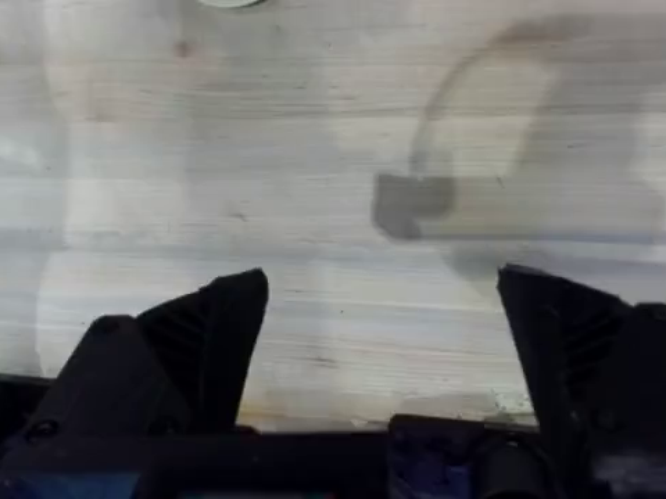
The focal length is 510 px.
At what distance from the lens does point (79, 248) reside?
46.6 centimetres

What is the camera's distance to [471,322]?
1.261 ft

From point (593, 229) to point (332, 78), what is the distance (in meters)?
0.21

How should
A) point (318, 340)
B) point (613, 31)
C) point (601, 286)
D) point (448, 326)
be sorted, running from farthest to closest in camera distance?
point (318, 340) > point (448, 326) > point (601, 286) > point (613, 31)

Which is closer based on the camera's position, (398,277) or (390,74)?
(390,74)

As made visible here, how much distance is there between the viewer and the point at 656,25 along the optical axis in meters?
0.29

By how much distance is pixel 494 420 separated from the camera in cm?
40.3

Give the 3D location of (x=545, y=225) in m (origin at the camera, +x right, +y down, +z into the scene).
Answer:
(0.151, -0.017, 0.347)

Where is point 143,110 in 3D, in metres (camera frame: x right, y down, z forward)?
(-0.147, -0.109, 0.410)

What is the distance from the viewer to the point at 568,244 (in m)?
0.35

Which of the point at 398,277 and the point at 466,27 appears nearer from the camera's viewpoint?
the point at 466,27

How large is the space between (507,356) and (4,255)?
1.485ft

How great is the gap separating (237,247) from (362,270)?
0.10m

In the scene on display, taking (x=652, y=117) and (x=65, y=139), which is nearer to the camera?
(x=652, y=117)

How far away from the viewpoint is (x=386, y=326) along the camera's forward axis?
0.41m

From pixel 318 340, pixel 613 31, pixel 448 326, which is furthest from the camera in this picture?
pixel 318 340

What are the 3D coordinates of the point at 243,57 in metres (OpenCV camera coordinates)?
(-0.064, -0.140, 0.375)

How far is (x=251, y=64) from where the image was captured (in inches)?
14.74

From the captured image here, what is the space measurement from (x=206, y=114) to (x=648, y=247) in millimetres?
336

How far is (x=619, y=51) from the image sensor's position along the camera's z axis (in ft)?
1.00

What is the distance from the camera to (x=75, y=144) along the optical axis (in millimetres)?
437

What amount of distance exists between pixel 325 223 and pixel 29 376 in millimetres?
350

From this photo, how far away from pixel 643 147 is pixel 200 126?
1.040 feet
